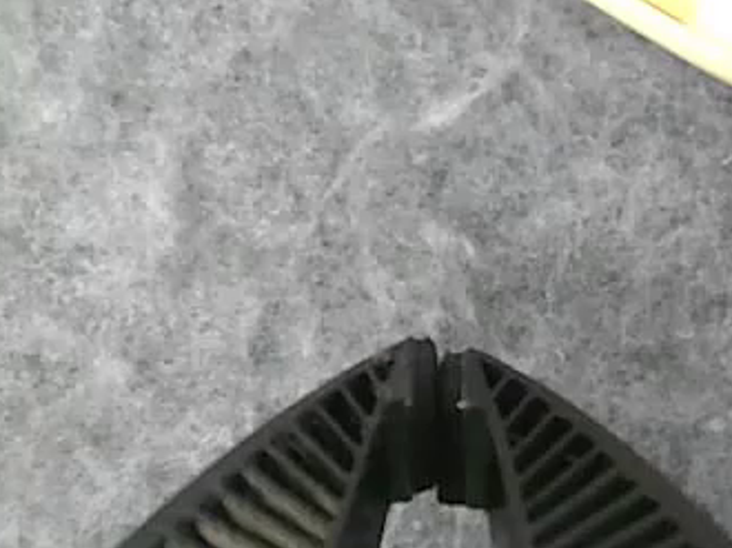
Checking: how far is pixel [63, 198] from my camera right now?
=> 15.0 cm from the camera.
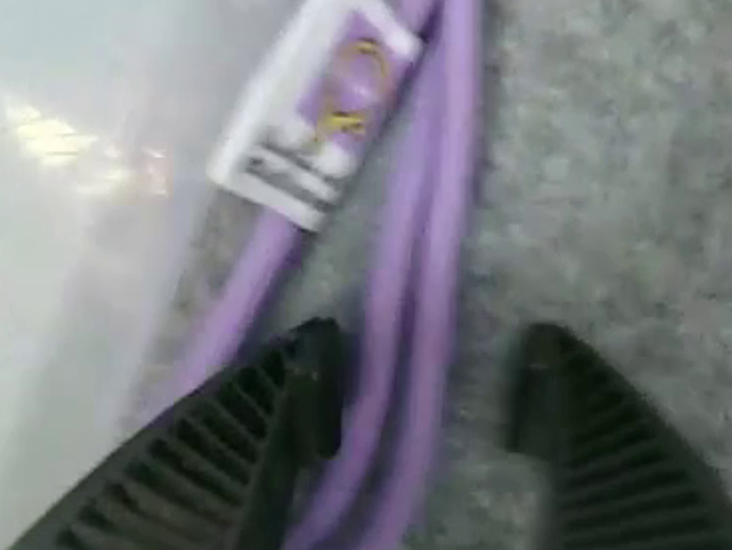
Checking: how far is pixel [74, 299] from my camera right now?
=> 14.3 cm from the camera.
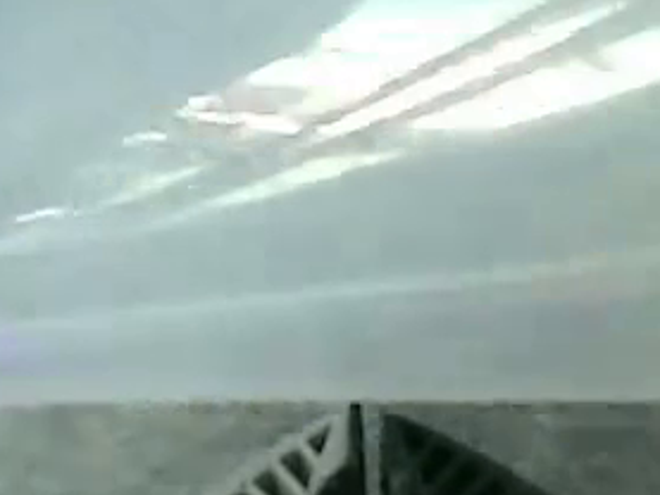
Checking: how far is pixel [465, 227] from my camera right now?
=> 14.6 cm from the camera.
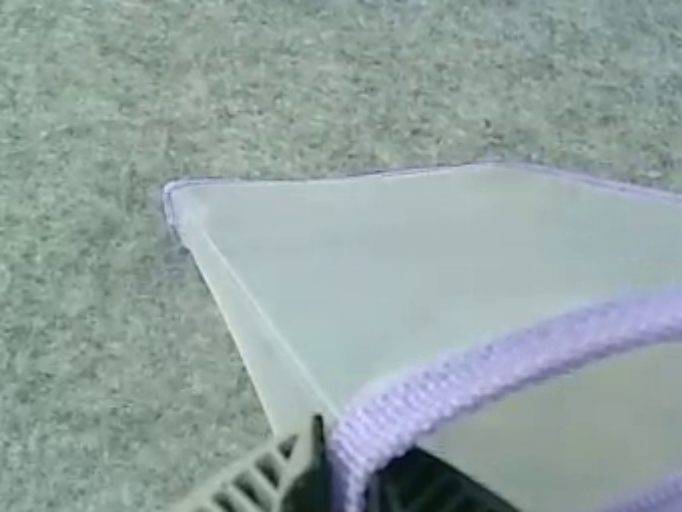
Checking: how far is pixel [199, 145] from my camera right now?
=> 27.9 cm from the camera.
